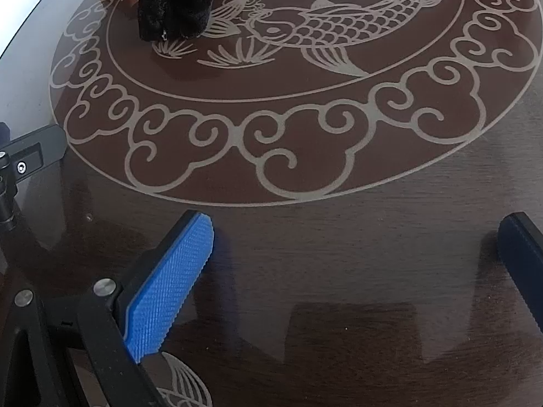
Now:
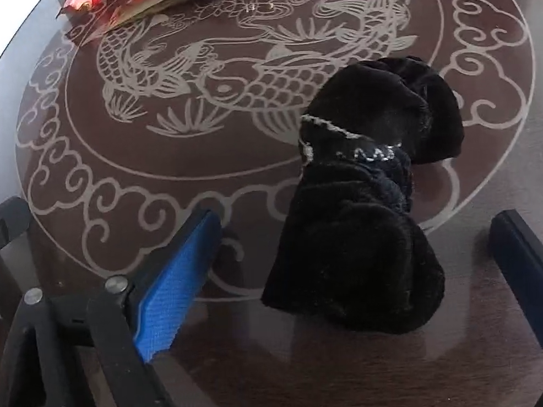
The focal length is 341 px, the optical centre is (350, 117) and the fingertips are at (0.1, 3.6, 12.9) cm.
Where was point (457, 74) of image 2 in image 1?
[479, 28]
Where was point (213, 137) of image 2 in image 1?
[265, 68]
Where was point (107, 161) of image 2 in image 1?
[155, 91]
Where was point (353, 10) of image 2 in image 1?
out of view
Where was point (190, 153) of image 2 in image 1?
[242, 81]
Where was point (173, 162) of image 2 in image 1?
[224, 88]
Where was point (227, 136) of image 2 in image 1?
[278, 67]
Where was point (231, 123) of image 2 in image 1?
[281, 57]
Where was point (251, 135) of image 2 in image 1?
[301, 65]
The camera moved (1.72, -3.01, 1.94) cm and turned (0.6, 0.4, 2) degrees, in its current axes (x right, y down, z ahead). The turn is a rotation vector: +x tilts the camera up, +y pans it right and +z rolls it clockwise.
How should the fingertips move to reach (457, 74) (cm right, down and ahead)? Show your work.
Match in image 1: (479, 28)
Lens distortion: too large to triangulate
Estimated depth ~ 16.3 cm
Right of the camera ~ 5.3 cm
Down from the camera ~ -2.2 cm
From the fingertips = (right, down, depth) - fingertips = (5.3, -2.2, 16.3) - (0.1, 3.6, 12.9) = (5.2, -5.8, 3.4) cm
Between the fingers? no
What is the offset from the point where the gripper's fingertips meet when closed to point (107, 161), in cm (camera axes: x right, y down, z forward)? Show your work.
Match in image 1: (155, 91)
Lens distortion: too large to triangulate
Estimated depth ~ 13.5 cm
Right of the camera ~ -11.9 cm
Down from the camera ~ 2.2 cm
From the fingertips = (right, down, depth) - fingertips = (-11.9, 2.2, 13.5) - (0.1, 3.6, 12.9) = (-12.0, -1.4, 0.6) cm
Between the fingers? no
